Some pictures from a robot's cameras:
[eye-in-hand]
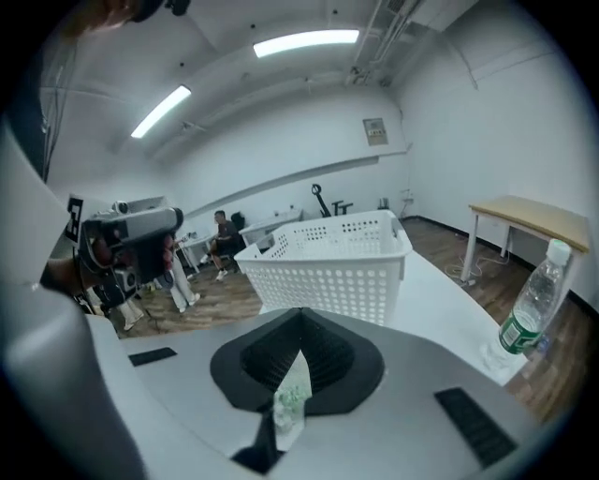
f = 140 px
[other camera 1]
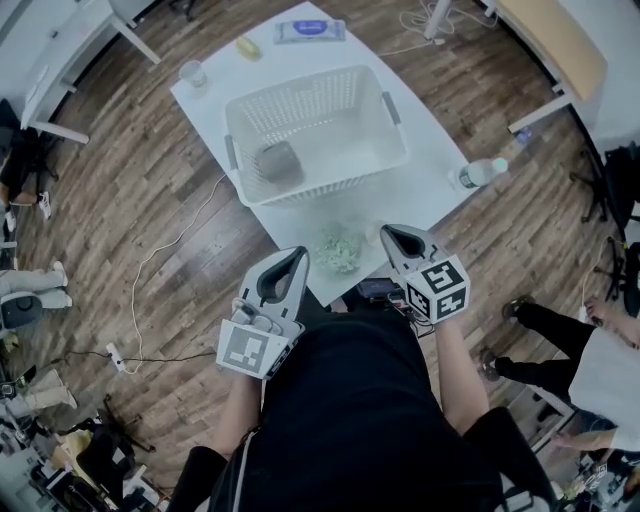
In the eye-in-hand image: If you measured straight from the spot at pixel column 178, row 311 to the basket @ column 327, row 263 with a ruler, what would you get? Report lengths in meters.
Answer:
2.75 metres.
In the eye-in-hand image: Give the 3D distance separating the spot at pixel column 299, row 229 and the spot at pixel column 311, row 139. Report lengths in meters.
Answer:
2.67 metres.
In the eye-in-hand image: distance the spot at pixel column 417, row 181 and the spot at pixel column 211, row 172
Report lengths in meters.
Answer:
4.40 metres.
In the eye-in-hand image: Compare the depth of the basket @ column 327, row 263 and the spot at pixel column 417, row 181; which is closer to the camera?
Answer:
The basket @ column 327, row 263.
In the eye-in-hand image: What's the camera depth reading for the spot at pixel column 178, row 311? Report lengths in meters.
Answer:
1.72 metres.
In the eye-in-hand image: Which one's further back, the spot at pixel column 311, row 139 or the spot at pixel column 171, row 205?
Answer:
The spot at pixel column 171, row 205.
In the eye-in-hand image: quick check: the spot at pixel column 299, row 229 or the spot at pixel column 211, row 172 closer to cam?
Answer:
The spot at pixel column 299, row 229.
